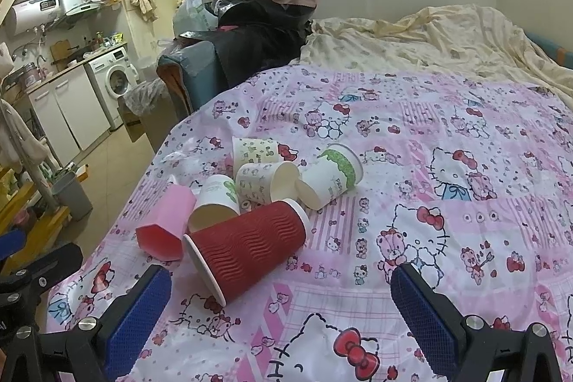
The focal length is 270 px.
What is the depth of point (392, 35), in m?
1.165
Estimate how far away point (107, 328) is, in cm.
6.4
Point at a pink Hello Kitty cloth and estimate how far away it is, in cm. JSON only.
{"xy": [473, 190], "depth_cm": 33.8}
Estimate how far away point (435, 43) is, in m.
1.012
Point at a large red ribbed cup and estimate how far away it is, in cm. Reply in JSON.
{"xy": [232, 253], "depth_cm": 25.2}
